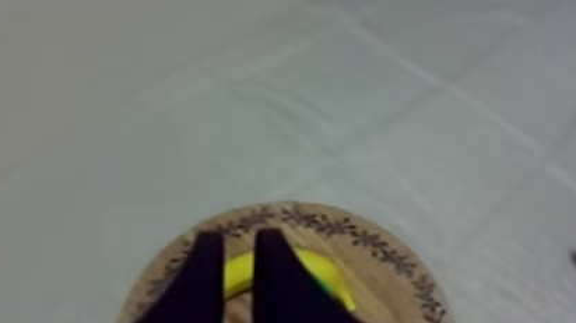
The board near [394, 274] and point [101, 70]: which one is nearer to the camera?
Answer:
the board near [394, 274]
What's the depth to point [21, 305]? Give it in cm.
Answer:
50 centimeters
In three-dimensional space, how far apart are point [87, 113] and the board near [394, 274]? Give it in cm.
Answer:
43 centimeters
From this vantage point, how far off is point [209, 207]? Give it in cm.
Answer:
60 centimeters
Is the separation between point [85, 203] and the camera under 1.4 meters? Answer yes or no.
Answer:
yes
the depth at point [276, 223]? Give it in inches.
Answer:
23 inches
